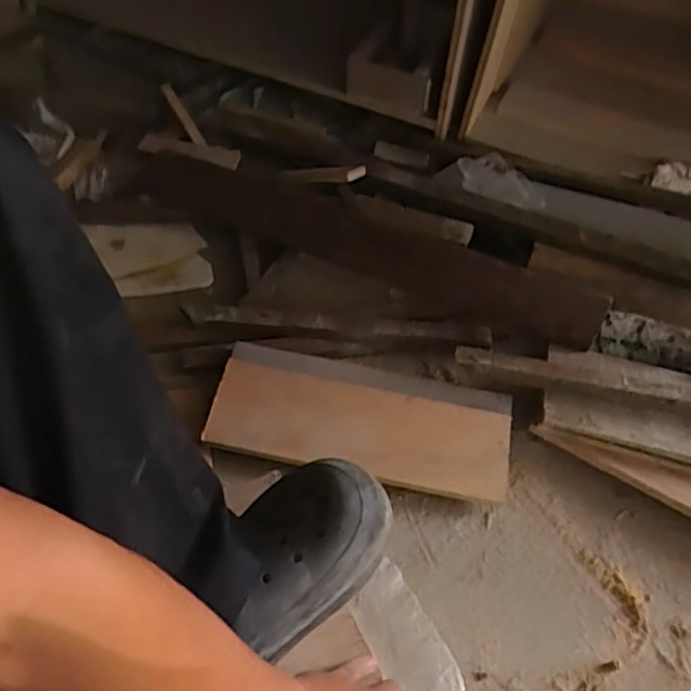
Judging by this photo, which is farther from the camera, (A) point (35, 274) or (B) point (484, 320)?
(B) point (484, 320)

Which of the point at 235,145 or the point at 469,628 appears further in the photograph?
the point at 235,145

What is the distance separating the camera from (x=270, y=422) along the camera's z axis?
75.8cm

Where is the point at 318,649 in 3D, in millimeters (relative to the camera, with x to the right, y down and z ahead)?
(-23, 269, 577)

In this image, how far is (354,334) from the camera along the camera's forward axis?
0.867m

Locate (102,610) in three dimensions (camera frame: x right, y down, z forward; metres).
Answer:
(-0.103, 0.112, 0.275)

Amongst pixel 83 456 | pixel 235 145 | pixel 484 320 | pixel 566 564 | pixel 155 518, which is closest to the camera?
pixel 83 456

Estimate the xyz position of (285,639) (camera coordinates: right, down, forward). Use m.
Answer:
(-0.047, 0.229, 0.507)

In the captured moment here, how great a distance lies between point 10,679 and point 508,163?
3.325 ft

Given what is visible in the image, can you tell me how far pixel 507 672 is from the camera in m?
0.652

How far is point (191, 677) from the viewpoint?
324mm

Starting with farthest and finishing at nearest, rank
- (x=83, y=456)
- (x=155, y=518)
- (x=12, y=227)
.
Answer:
(x=155, y=518), (x=83, y=456), (x=12, y=227)

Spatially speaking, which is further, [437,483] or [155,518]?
[437,483]

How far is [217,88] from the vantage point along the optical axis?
1.275 meters

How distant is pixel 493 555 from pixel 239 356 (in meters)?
0.383

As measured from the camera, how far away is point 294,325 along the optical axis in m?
0.870

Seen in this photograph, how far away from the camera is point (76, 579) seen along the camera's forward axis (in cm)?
26.6

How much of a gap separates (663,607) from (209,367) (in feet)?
1.944

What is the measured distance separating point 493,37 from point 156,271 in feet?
2.222

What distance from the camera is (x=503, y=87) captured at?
1.273 metres

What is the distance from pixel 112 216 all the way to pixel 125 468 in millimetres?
752

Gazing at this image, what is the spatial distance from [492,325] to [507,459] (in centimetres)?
21.1

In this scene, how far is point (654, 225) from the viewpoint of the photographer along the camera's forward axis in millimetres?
1049
